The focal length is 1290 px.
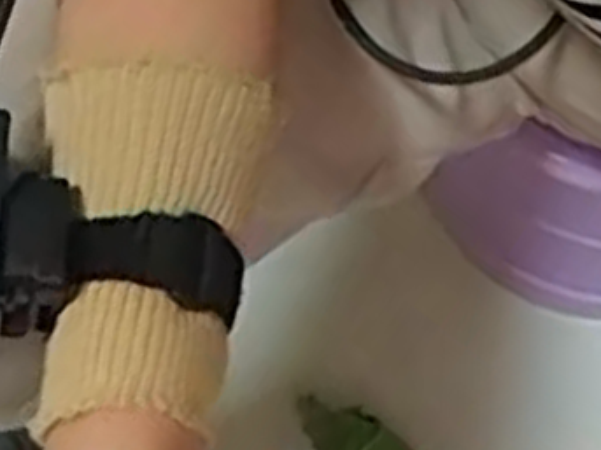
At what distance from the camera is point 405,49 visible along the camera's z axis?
50.5 cm

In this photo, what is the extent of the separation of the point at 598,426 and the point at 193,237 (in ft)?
1.561

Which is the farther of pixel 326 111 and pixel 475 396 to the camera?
pixel 475 396

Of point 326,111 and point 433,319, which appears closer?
point 326,111

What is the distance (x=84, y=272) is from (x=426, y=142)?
211 mm

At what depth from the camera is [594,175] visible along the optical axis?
2.118ft

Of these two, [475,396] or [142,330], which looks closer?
[142,330]

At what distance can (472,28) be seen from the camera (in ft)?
1.672

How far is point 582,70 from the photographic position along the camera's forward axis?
0.472m

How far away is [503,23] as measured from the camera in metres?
0.483

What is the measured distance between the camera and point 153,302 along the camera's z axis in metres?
0.356

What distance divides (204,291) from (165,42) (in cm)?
7.4

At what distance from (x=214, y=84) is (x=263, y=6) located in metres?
0.035

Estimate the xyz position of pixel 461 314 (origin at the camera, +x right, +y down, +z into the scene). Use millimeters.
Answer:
(101, 56, 808)

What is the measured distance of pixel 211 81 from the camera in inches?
15.11

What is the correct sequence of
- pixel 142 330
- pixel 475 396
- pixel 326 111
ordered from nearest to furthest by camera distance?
pixel 142 330, pixel 326 111, pixel 475 396

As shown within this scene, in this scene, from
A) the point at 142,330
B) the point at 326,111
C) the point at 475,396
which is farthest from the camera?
the point at 475,396

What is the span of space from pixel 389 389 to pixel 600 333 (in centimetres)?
13.3

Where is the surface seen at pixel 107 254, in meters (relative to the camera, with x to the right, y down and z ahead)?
(-0.053, 0.008, 0.358)

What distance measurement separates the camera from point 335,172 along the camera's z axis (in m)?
0.537

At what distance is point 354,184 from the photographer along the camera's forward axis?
0.541 metres

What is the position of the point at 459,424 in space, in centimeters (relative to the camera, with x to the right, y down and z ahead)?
(9.6, 12.0, 78.2)

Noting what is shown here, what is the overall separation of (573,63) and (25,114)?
0.659ft
